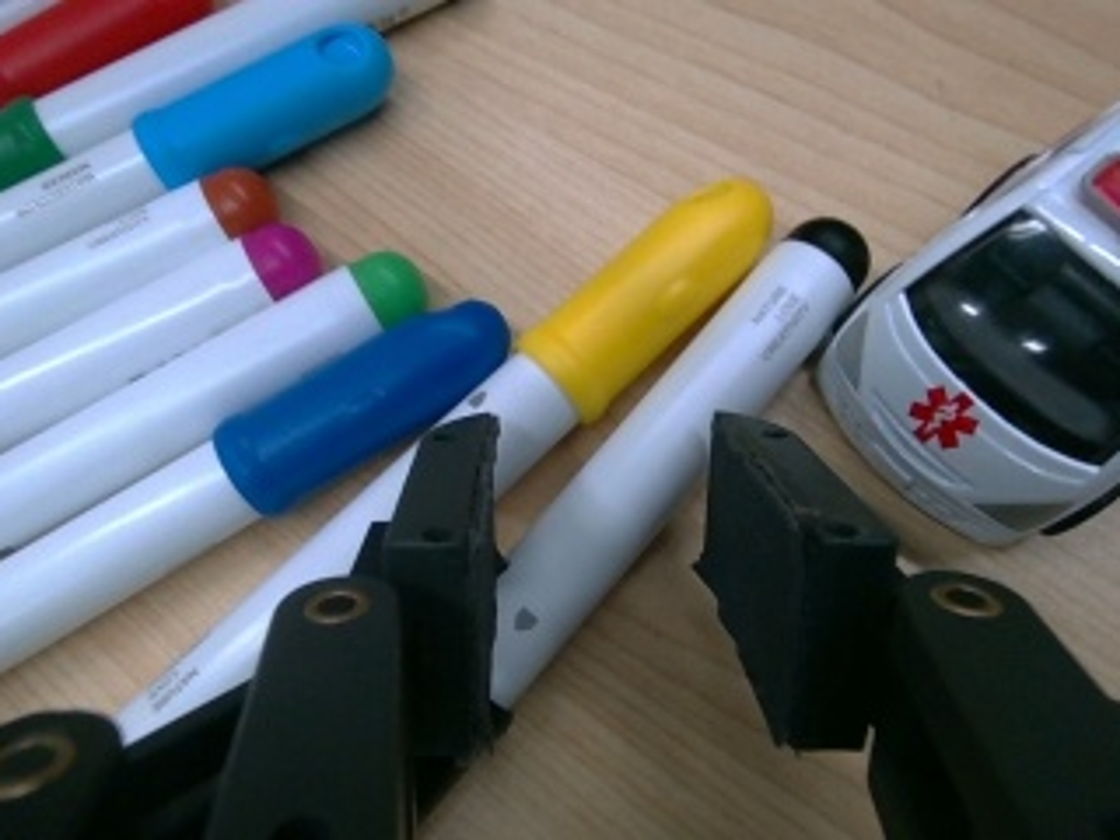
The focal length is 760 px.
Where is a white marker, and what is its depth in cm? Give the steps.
Position in the image: (596, 526)
Endpoints: (624, 423), (693, 482)
Apparent span = sqrt((693 - 624)^2 + (482 - 423)^2) = 91 px
Real span: about 1.4 cm
Distance = focal length * real span / apparent span = 760 * 1.4 / 91 = 11.7 cm
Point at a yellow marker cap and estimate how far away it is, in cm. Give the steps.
Position in the image: (684, 260)
Endpoints: (624, 252), (687, 323)
Apparent span = sqrt((687 - 624)^2 + (323 - 252)^2) = 95 px
Real span: about 1.5 cm
Distance = focal length * real span / apparent span = 760 * 1.5 / 95 = 12.0 cm
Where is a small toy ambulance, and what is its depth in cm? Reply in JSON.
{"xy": [1041, 344], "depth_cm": 9.4}
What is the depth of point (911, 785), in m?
0.063
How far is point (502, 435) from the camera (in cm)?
11.2
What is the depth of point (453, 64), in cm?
15.2
